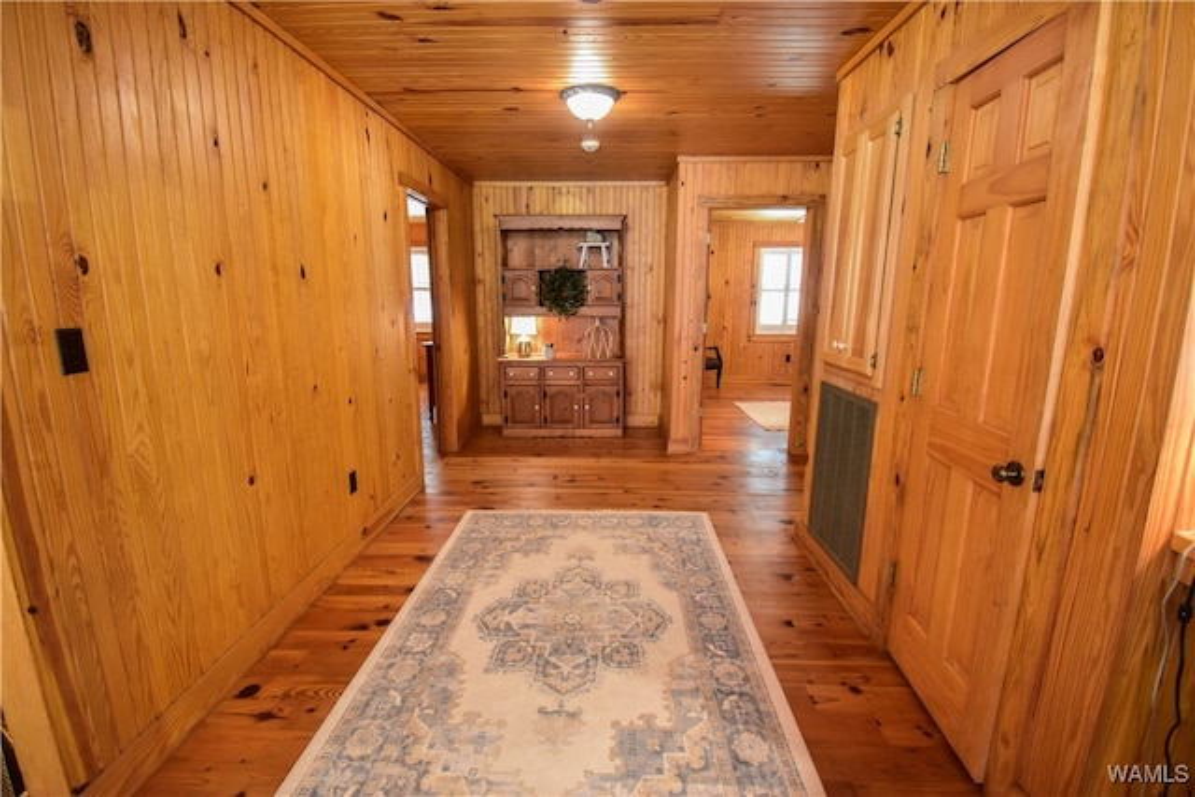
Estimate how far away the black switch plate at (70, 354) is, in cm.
134.3
